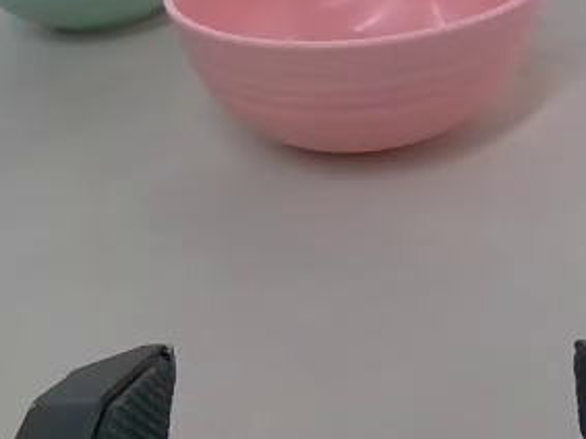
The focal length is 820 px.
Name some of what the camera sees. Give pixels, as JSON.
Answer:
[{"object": "pink bowl", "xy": [361, 23]}]

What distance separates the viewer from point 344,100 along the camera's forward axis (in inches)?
10.01

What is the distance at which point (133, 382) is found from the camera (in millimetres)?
86

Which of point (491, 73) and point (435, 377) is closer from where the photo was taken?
point (435, 377)

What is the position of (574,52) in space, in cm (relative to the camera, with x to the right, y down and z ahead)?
(11.6, -6.8, 33.9)

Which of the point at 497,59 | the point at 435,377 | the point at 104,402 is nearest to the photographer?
the point at 104,402

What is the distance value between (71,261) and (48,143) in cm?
8.3

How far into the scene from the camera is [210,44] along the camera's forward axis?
0.259 meters

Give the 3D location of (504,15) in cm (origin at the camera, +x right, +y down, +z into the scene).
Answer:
(6.2, -6.0, 24.3)

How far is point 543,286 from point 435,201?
50 mm

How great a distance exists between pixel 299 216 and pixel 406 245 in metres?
0.037

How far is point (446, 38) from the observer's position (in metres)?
0.239

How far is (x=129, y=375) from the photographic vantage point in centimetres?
8.7

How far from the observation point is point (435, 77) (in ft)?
0.818

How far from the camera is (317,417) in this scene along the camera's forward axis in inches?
7.32

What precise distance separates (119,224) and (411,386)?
119mm

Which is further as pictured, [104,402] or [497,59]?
[497,59]

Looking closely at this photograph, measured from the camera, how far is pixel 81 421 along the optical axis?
7.4 cm
